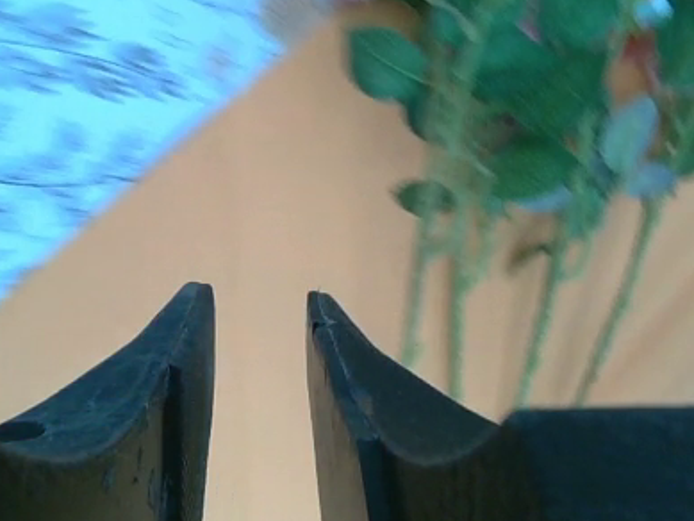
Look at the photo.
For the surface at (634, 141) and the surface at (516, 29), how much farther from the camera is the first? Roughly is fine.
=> 0.08 m.
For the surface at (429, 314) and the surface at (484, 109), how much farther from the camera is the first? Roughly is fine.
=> 0.07 m.
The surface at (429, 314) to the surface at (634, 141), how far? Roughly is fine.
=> 0.13 m.
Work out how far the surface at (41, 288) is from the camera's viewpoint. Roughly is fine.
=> 0.28 m.
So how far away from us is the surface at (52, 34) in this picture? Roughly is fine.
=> 0.26 m.
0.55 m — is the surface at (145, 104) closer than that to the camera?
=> Yep.
